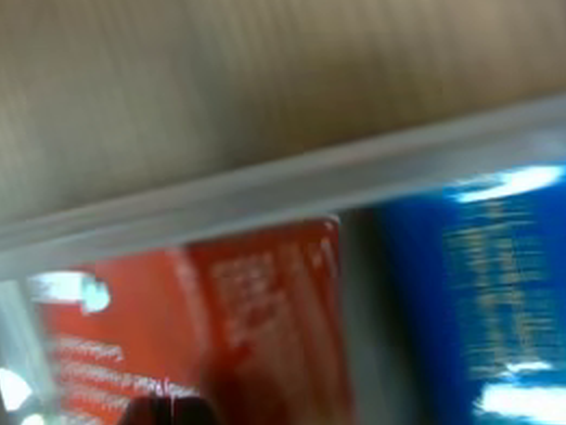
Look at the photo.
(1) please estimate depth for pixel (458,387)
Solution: roughly 13.9 cm
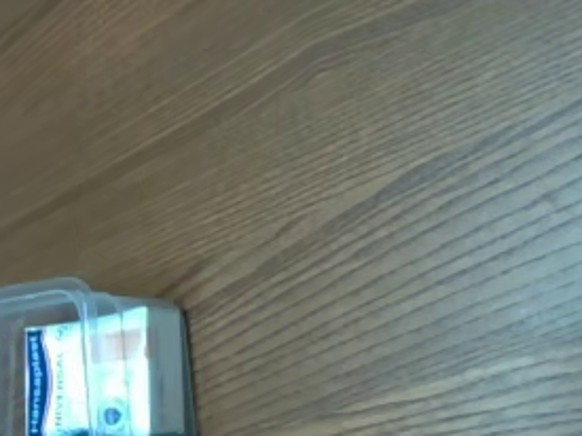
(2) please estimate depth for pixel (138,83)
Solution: roughly 51.1 cm
